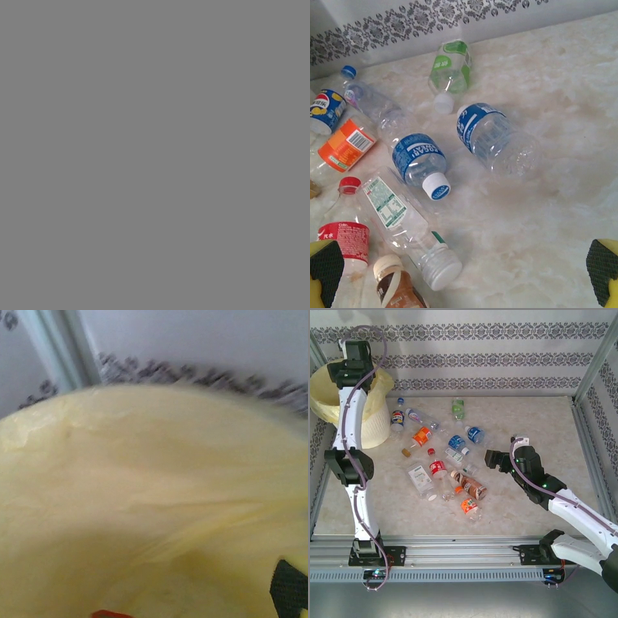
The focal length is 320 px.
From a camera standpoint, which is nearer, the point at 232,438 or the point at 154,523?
the point at 232,438

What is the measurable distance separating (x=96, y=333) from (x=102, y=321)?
0.020 metres

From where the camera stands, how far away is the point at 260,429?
0.166 m

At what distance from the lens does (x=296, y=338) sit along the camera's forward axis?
229 millimetres

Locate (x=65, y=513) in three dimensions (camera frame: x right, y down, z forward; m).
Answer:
(-0.075, 0.042, 0.267)

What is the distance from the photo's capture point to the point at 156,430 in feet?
0.682

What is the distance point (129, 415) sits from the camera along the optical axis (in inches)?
7.98

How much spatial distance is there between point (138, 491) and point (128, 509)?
1.11 inches

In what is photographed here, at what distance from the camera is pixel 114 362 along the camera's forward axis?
1.080 ft

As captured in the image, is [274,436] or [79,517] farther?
[79,517]

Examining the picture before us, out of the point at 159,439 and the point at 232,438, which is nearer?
the point at 232,438

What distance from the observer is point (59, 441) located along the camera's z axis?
0.219 metres

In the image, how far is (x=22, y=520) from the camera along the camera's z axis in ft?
0.807

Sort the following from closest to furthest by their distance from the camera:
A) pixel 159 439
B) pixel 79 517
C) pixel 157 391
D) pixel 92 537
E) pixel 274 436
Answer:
pixel 274 436 → pixel 157 391 → pixel 159 439 → pixel 79 517 → pixel 92 537

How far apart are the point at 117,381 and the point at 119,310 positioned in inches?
3.57

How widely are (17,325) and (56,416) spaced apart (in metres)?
0.135

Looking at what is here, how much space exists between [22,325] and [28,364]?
0.038m

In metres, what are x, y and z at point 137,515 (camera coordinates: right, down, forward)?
(-0.015, 0.044, 0.281)

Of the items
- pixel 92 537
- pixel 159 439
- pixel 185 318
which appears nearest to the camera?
pixel 159 439

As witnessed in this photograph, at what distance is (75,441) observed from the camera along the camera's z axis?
8.82 inches

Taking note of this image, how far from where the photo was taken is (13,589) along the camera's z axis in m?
0.265

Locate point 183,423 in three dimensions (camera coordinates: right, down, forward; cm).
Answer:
(1.7, -2.4, 19.4)

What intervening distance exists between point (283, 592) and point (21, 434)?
0.173 m
